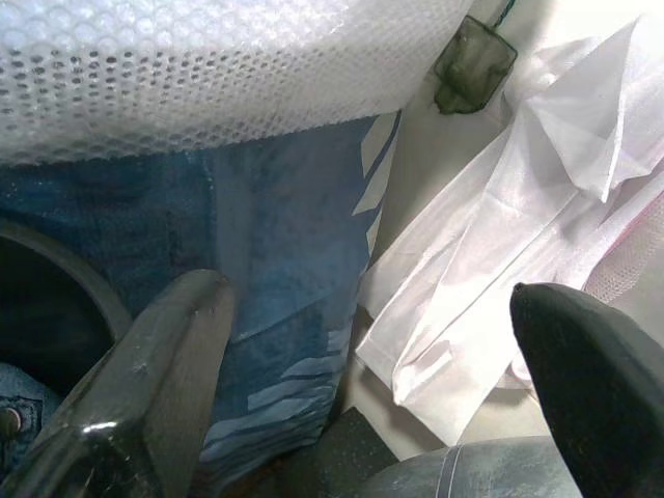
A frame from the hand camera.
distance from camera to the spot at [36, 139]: 22 cm
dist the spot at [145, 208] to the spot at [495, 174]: 33 cm
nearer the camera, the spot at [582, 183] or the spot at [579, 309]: The spot at [579, 309]
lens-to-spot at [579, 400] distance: 8 cm
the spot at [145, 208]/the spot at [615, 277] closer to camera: The spot at [145, 208]
